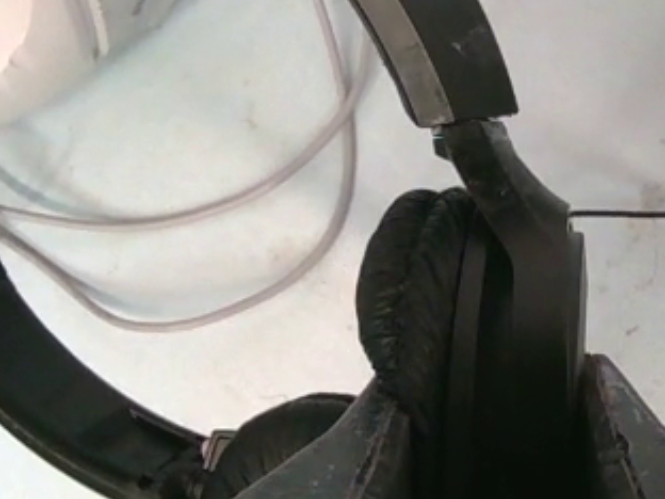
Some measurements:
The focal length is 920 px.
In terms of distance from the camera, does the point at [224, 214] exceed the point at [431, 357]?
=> yes
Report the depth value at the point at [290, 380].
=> 38 centimetres
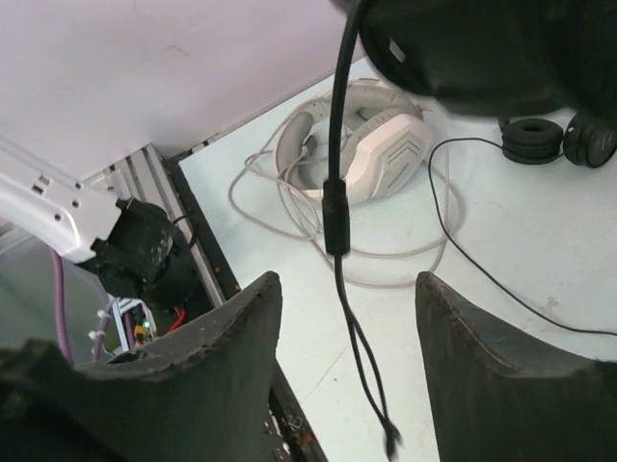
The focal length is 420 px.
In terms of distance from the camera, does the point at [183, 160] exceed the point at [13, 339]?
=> yes
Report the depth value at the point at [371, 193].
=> 49 centimetres
